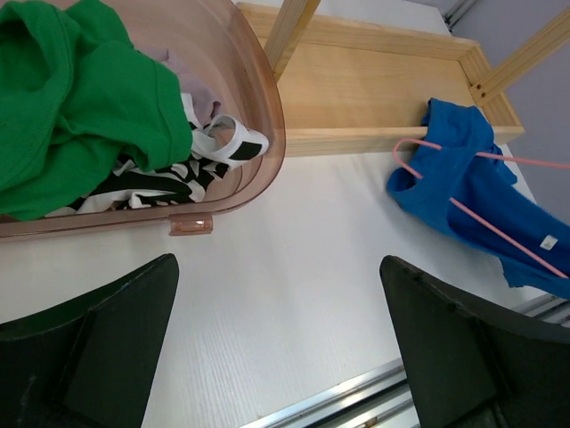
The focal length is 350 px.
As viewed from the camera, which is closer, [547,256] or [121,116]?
[121,116]

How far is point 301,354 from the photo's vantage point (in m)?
0.409

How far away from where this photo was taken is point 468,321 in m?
0.081

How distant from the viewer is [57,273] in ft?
1.127

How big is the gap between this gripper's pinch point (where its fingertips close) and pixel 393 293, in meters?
0.047

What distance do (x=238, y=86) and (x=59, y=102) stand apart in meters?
0.222

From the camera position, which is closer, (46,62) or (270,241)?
(46,62)

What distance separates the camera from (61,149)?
274mm

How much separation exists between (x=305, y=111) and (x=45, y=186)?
0.382 metres

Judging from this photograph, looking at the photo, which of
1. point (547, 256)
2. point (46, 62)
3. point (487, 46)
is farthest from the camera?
point (487, 46)

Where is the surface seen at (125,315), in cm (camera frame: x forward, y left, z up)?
(9.7, 4.6, -2.8)

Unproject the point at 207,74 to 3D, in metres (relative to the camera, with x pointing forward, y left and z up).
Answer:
(0.444, 0.101, 0.183)

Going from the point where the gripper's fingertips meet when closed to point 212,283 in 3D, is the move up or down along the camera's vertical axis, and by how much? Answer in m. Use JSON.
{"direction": "down", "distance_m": 0.056}

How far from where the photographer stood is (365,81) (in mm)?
635

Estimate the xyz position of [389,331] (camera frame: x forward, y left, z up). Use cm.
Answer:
(46.8, -14.0, -15.4)

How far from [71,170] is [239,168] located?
17.7cm

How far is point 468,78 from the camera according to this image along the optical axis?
776mm

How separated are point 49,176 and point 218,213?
0.138 m

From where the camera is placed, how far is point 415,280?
0.113 meters

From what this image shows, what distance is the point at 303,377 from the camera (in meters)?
0.401

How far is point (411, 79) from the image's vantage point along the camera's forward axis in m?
0.694

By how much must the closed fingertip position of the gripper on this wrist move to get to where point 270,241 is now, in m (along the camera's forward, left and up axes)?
(0.298, 0.019, -0.011)

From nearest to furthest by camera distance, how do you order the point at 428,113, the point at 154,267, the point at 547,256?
the point at 154,267 → the point at 547,256 → the point at 428,113

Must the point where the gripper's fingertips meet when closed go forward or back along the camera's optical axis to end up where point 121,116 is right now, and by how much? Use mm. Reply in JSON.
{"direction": "forward", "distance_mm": 123}

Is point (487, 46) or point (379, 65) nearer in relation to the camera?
point (379, 65)

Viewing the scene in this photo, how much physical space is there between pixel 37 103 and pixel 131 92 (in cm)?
6.4

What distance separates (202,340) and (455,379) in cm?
32.8
